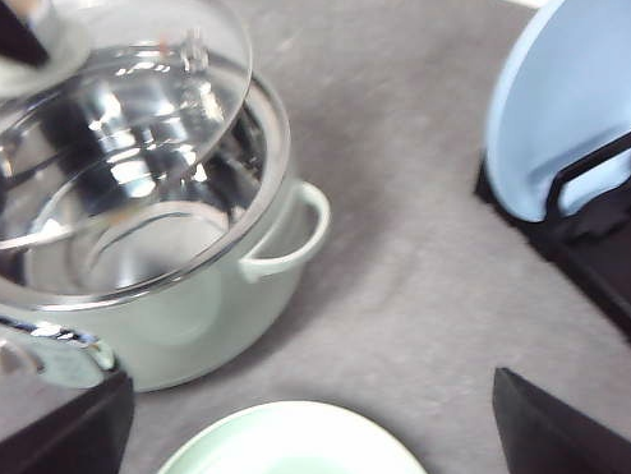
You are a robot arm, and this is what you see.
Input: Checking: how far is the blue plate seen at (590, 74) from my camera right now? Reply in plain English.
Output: Depth: 17 inches.
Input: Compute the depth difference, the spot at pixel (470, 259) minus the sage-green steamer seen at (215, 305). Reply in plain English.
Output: The spot at pixel (470, 259) sits 5 inches further back.
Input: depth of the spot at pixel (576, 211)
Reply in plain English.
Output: Close to 19 inches.
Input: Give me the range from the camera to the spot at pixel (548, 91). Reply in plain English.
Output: That's 17 inches.
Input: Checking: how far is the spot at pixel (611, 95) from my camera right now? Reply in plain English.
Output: 18 inches.
